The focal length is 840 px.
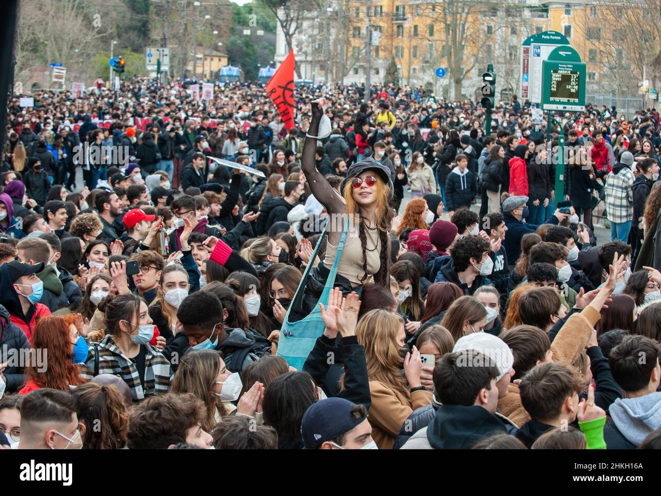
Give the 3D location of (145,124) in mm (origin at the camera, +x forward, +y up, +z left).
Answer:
(28100, 4135, 6202)

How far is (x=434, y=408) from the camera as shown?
3566mm

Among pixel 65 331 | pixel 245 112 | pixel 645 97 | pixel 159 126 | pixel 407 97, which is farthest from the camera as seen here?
pixel 407 97

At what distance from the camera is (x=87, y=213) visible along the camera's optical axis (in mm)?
8244

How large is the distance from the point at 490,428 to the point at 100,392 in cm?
170

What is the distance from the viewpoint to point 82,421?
363 cm

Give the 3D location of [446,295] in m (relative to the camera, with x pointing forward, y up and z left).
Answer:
(5.66, -0.32, -0.78)

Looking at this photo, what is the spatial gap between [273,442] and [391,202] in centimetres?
224

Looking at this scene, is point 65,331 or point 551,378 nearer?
point 551,378

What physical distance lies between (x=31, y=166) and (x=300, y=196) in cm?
813

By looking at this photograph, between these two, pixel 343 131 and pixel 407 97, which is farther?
pixel 407 97

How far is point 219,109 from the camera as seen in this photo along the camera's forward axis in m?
35.6

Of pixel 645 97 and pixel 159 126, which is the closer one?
pixel 159 126

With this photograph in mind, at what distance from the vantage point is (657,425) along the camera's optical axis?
349 centimetres

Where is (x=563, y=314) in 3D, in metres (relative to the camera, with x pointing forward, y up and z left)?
(5.40, -0.43, -1.50)

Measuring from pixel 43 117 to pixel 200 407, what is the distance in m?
25.7

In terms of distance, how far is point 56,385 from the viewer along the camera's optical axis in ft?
15.0

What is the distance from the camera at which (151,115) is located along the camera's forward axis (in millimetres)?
31397

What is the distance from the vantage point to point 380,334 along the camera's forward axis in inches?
163

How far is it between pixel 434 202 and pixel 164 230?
195 inches

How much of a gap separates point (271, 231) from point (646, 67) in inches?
1467

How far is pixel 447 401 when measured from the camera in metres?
3.28

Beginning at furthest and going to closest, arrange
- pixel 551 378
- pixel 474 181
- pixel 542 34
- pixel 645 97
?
1. pixel 645 97
2. pixel 542 34
3. pixel 474 181
4. pixel 551 378
